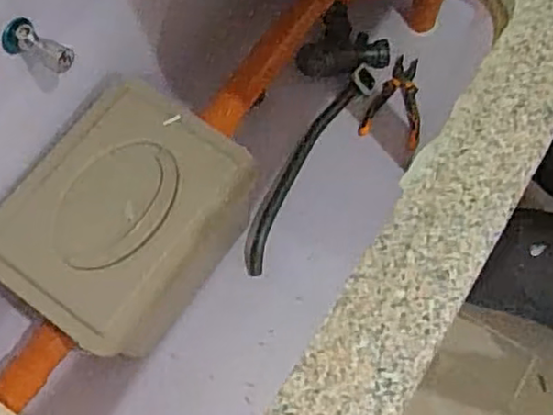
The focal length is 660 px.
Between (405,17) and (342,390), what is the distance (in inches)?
39.78

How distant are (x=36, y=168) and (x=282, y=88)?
50.7 cm

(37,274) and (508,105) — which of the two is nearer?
(508,105)

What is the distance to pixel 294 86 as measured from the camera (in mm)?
1241

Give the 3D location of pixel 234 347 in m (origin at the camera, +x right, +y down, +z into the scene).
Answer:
(-0.071, 0.234, 1.101)

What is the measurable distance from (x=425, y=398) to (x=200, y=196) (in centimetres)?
60.0

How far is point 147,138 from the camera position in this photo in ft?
3.079

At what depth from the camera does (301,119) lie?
48.66 inches

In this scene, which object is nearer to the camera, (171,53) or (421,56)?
(171,53)

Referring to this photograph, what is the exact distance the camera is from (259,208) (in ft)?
3.894

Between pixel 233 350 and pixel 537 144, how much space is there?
2.506 ft

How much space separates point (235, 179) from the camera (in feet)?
3.062

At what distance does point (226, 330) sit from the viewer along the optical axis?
3.640 feet

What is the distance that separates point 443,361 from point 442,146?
2.898 ft

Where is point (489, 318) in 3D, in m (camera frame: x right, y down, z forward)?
(0.406, 0.211, 1.256)

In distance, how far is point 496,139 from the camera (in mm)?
433

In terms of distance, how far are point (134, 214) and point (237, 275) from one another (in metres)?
0.286

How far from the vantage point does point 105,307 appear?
2.872ft

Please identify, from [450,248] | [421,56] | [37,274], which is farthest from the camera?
[421,56]

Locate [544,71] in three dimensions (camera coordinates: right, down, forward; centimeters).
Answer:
(18.2, -9.3, 44.8)

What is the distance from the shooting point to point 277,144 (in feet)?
4.043

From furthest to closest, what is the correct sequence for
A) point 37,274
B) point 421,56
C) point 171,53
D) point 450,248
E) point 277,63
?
point 421,56 > point 277,63 > point 171,53 > point 37,274 > point 450,248

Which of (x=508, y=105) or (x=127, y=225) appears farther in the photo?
(x=127, y=225)
